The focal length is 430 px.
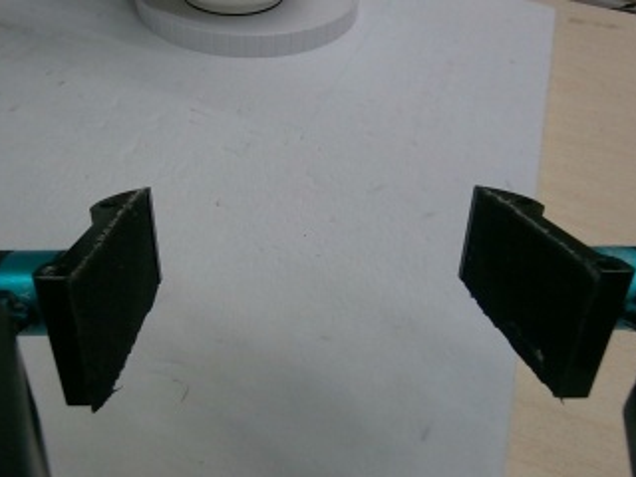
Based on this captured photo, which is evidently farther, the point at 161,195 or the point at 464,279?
the point at 161,195

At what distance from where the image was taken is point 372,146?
23.5 centimetres

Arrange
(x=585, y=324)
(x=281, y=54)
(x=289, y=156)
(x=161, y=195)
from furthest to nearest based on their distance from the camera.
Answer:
1. (x=281, y=54)
2. (x=289, y=156)
3. (x=161, y=195)
4. (x=585, y=324)

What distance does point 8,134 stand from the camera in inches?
8.30

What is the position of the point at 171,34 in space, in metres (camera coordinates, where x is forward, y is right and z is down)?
(0.279, -0.097, -0.136)

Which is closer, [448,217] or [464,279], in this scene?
[464,279]

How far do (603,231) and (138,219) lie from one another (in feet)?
0.771

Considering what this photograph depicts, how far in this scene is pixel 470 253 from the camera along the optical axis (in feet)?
0.367

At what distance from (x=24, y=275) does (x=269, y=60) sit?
9.43 inches

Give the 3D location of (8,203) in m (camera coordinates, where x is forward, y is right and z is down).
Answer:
(0.182, -0.140, -0.016)

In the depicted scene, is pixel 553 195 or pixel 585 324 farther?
pixel 553 195

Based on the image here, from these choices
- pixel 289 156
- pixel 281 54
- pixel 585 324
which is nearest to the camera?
pixel 585 324

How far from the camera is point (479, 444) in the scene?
14.6cm

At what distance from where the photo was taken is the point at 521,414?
168 mm

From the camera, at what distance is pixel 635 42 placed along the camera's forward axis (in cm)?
38.7

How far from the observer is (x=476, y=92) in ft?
0.916

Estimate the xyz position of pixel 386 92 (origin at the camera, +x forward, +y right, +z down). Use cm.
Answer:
(26.9, 4.1, -9.0)

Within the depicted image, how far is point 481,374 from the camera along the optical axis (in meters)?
0.161

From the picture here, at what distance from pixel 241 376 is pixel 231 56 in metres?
0.213

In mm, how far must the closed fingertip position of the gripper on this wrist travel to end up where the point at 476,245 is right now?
41

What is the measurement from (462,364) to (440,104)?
165mm

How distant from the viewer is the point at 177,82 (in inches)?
10.02

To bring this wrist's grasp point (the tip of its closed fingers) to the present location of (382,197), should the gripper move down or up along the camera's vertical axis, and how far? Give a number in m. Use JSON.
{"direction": "up", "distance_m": 0.026}

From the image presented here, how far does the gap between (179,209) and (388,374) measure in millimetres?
113

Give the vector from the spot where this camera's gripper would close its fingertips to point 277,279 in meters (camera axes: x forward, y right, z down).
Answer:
(0.063, -0.015, 0.010)

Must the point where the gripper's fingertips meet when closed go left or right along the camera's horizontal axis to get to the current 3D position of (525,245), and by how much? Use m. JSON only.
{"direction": "right", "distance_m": 0.044}

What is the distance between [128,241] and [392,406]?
0.347 feet
